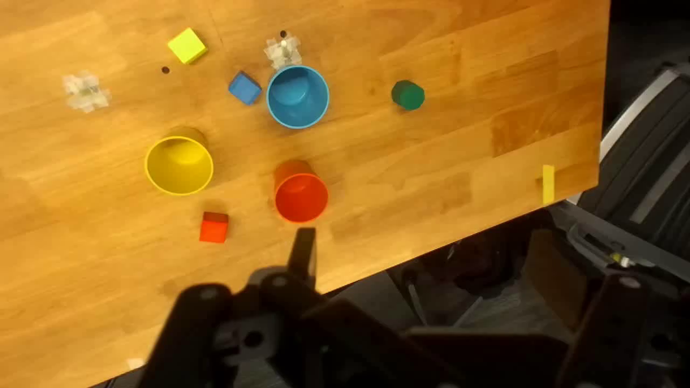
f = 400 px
So how far away from us is the blue cup at (298, 97) in this picture (centimeters)? Just the number. 56.7
What's the actual width across the red block at (214, 222) (centimeters)? Just the number. 3.7
Tell me the width of the yellow block at (185, 44) in the real world. In centimeters, please. Just the number. 3.4
Report the depth value at the yellow cup at (178, 162). In centimeters, please. Just the number. 56.3
which of the yellow block at (185, 44) and the orange cup at (300, 192) does the camera see from farther away orange cup
